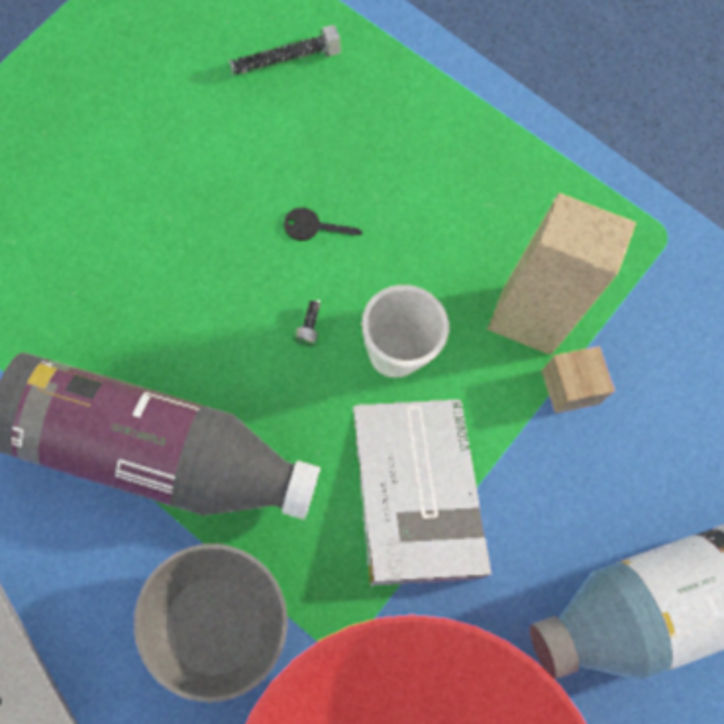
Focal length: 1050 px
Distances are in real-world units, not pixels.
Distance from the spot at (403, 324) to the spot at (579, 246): 0.135 m
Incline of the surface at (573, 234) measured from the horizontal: 0°
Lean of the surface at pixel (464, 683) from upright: 43°
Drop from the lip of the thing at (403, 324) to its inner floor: 0.049 m
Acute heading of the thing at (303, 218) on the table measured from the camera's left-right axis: 1°
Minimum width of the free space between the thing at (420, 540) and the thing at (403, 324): 0.016 m
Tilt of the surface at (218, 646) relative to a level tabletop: 0°
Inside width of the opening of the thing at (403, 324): 0.043 m
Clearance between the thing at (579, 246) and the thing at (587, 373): 0.008 m
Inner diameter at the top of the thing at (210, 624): 0.077 m
